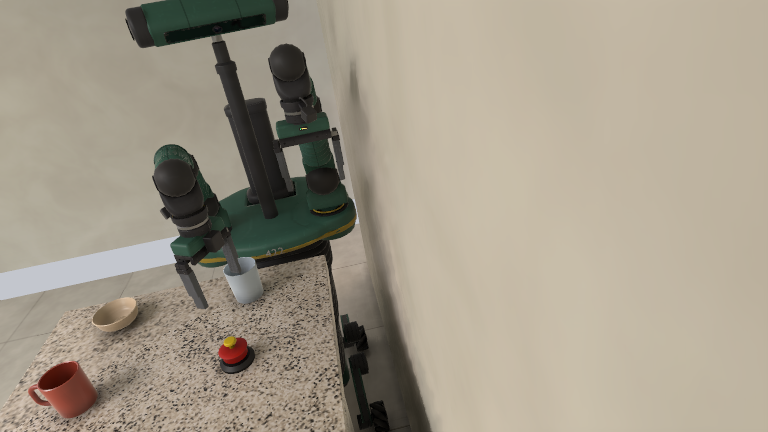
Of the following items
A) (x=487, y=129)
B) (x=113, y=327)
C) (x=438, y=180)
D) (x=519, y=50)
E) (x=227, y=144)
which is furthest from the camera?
(x=227, y=144)

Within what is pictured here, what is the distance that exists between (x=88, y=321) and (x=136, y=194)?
234.2 centimetres

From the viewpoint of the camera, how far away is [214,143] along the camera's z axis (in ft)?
10.63

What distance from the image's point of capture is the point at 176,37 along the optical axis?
1.13 meters

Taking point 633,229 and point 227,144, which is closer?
point 633,229

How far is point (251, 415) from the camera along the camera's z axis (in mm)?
911

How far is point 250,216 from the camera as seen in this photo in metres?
1.54

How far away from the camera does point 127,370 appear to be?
1.07 meters

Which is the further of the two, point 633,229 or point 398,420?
point 398,420

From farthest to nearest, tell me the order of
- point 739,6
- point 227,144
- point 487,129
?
point 227,144 > point 487,129 > point 739,6

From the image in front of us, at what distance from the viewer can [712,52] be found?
0.340 ft

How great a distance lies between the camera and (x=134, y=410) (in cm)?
96.3

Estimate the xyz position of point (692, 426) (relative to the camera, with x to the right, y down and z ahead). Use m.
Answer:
(0.095, 0.065, 0.138)

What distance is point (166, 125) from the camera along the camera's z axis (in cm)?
312.1

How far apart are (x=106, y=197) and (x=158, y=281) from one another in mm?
817

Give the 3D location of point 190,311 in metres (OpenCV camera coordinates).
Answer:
(-0.531, 0.262, 1.227)

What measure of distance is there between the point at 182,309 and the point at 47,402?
1.147 feet

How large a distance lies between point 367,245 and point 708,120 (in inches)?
84.87

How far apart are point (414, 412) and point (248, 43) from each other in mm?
2557

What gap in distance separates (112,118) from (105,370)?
2.50 metres

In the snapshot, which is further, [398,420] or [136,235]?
[136,235]

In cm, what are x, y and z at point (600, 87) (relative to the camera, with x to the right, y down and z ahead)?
(7.1, -4.2, 14.7)

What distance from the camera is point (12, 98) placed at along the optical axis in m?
2.87
